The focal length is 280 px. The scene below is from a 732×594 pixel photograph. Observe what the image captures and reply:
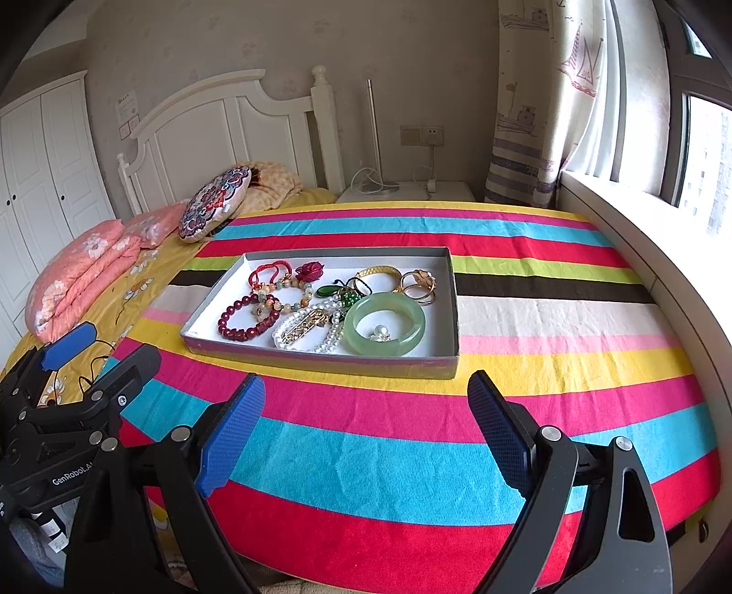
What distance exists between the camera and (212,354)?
0.27 meters

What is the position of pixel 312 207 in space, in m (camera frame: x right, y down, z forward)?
(-0.120, -0.205, 0.580)

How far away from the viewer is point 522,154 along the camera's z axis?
674mm

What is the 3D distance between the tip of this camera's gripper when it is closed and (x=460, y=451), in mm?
112

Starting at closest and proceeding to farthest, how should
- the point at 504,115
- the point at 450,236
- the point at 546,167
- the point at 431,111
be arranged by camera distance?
the point at 450,236 < the point at 546,167 < the point at 504,115 < the point at 431,111

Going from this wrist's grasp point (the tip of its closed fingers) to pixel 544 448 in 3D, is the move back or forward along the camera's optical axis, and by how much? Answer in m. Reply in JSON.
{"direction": "back", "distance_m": 0.067}

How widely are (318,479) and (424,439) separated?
3.35 inches

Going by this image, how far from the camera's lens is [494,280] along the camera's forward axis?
0.33 metres

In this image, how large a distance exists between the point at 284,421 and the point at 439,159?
44.72 inches

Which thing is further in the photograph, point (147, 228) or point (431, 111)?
point (147, 228)

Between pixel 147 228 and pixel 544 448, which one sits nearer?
pixel 544 448

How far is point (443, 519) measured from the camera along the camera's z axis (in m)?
0.14

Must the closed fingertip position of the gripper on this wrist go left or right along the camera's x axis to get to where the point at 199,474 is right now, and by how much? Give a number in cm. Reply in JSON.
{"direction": "left", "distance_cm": 4.8}

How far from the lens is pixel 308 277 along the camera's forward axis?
340 millimetres

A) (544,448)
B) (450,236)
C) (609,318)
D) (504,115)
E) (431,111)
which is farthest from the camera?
(431,111)

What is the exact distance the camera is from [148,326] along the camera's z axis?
1.098ft

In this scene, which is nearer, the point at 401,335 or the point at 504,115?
the point at 401,335

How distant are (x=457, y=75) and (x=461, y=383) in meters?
1.13

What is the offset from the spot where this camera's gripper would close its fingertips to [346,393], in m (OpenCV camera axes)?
(-0.020, 0.042, 0.103)

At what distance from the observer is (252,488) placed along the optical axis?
169 mm

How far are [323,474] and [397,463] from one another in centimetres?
5.5

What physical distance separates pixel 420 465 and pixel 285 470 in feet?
0.33

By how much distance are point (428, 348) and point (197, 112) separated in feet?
4.93

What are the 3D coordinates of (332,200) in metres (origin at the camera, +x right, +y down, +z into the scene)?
(-0.144, -0.410, 1.079)

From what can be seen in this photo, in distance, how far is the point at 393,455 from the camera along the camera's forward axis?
186mm

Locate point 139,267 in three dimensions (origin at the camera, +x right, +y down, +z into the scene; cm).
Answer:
(-96.8, -14.4, 89.6)

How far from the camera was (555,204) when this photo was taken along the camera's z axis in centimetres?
58.8
